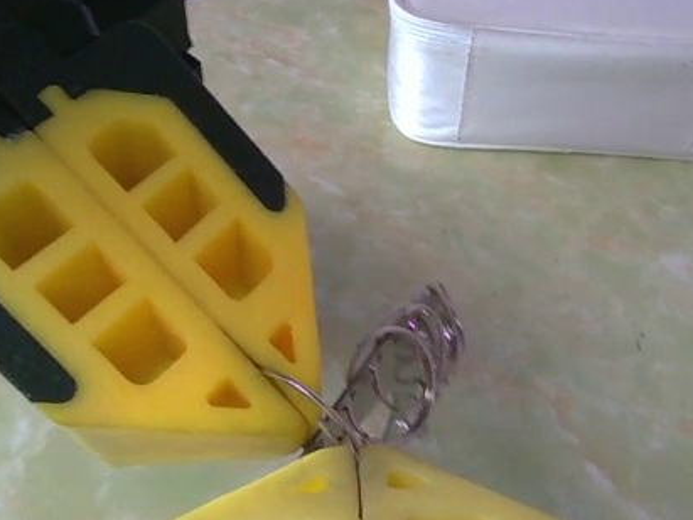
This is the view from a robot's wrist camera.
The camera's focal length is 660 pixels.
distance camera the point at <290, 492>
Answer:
79 mm.
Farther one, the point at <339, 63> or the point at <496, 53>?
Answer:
The point at <339, 63>.
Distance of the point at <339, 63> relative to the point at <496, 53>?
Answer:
170 mm.
